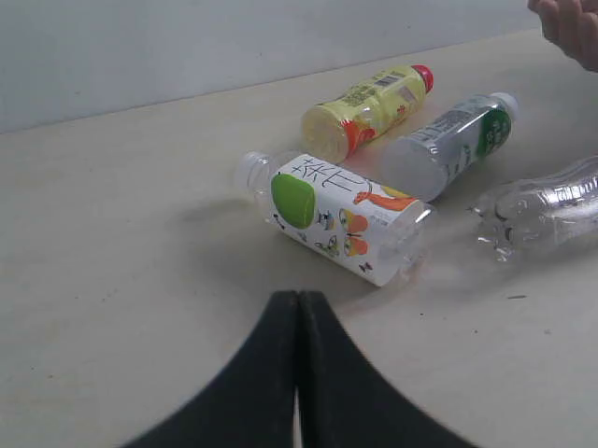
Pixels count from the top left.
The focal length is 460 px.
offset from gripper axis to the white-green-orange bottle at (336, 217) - 2.7 cm right / 5.5 cm down
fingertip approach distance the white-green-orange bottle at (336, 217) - 20.8 cm
